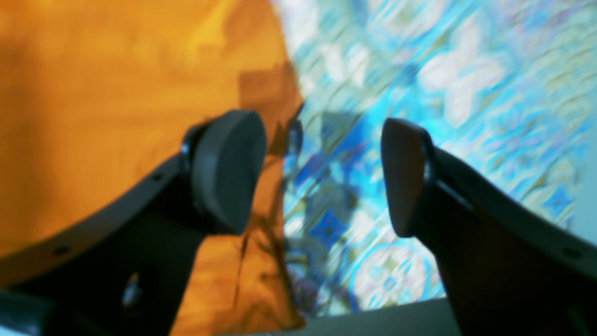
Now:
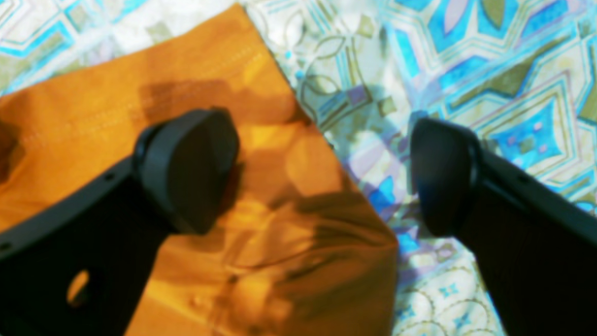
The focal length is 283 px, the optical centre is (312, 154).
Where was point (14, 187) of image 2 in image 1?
out of view
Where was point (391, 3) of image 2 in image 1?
out of view
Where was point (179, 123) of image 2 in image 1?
on the gripper
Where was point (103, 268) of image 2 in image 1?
on the gripper
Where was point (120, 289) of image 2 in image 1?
on the gripper
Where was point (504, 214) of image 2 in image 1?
on the gripper
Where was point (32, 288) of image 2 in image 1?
on the gripper
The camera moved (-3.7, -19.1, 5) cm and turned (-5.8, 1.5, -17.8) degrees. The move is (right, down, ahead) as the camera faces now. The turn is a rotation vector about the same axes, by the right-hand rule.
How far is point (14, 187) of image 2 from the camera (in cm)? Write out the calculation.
Same point in image 1: out of view, so can't triangulate
Depth by eye ≈ 11.0 cm
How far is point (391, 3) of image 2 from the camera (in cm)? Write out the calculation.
Same point in image 1: out of view, so can't triangulate
Depth by eye ≈ 10.6 cm
